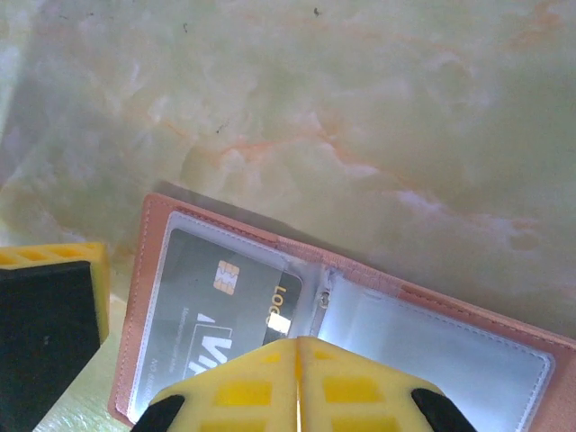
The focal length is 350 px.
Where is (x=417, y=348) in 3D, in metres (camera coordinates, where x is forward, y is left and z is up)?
(0.110, -0.040, -0.042)

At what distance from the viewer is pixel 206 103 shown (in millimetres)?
134

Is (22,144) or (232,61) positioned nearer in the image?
(232,61)

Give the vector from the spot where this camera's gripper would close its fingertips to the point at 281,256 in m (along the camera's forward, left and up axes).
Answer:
(0.032, 0.005, 0.022)

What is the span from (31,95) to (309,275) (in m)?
0.161

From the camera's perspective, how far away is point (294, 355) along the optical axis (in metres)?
0.079

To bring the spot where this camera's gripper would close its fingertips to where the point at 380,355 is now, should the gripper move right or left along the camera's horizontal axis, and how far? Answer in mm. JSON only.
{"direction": "right", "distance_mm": 28}

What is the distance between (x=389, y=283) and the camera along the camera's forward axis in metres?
0.115

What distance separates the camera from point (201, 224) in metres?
0.138

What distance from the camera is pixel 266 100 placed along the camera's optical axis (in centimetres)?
12.5

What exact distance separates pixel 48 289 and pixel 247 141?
7.9 cm

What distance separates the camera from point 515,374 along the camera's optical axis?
0.333ft

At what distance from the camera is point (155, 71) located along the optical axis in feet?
0.464

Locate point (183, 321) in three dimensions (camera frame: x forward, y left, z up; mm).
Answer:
(142, 44, -43)

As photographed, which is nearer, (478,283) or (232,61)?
(478,283)

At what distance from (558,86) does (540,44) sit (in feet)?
0.042

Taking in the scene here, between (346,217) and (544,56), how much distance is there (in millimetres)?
72

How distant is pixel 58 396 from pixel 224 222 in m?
0.081

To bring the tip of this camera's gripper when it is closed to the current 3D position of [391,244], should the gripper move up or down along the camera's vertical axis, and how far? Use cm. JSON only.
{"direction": "up", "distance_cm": 2.7}

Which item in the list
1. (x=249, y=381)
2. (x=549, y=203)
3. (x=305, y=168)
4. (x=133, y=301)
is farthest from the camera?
(x=133, y=301)

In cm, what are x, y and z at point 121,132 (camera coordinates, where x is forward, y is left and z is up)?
(15.0, 7.3, 3.6)

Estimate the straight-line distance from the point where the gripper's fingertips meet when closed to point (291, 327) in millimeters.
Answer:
31

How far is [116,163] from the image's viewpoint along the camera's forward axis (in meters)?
0.152

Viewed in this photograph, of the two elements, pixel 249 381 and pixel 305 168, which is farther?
pixel 305 168

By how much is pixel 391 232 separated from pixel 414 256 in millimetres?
10

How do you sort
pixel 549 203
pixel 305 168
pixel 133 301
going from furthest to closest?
pixel 133 301 → pixel 305 168 → pixel 549 203

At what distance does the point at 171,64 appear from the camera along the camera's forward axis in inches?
5.45
